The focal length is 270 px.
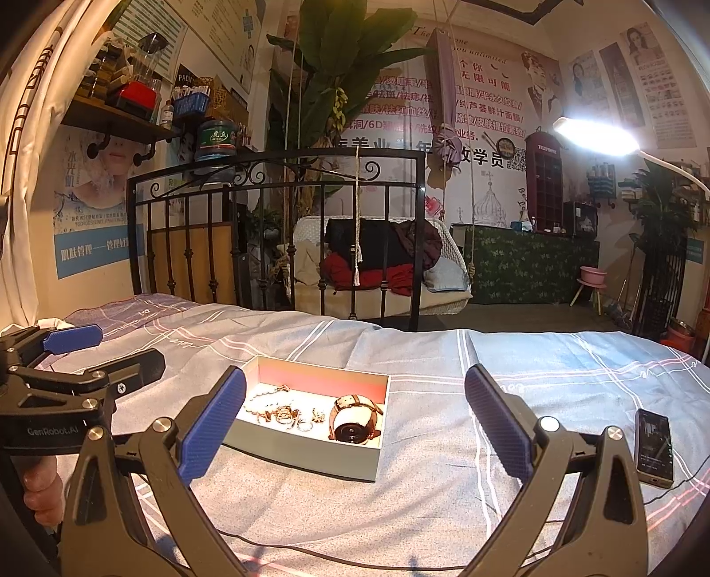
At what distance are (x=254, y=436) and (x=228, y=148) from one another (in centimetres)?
154.1

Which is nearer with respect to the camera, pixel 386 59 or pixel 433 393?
pixel 433 393

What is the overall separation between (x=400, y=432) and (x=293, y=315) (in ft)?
1.385

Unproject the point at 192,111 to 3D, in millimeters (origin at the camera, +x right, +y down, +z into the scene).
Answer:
(-866, -949, 1057)

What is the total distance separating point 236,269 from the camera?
100.6cm

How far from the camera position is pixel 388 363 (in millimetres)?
470

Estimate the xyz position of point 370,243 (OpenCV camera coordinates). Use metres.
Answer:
(0.107, -0.275, 1.724)

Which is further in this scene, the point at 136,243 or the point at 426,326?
the point at 426,326

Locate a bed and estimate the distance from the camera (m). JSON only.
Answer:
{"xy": [443, 488], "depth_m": 0.197}

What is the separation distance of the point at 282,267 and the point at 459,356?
1209 mm

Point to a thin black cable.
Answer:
(311,552)

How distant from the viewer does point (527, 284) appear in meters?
2.318

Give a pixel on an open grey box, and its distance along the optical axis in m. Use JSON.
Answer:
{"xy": [306, 448], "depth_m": 0.224}

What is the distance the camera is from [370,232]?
5.824 ft

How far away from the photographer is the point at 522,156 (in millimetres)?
2453

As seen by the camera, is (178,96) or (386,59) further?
(386,59)

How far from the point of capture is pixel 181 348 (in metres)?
0.466

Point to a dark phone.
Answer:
(653, 442)

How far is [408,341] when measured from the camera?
55.2 cm

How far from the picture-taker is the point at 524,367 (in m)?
0.407

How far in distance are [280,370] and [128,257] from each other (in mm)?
1134
